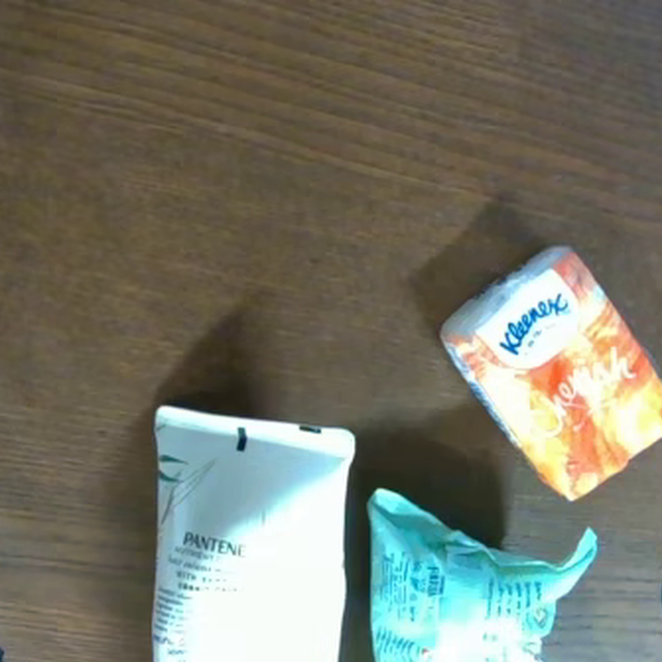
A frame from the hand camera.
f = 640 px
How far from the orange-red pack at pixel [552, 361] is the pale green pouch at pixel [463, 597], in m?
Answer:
0.08 metres
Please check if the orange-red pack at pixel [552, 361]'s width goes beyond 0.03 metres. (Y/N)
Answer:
Y
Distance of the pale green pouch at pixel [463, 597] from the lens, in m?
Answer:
0.20 metres
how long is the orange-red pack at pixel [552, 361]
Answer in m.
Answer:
0.08 metres
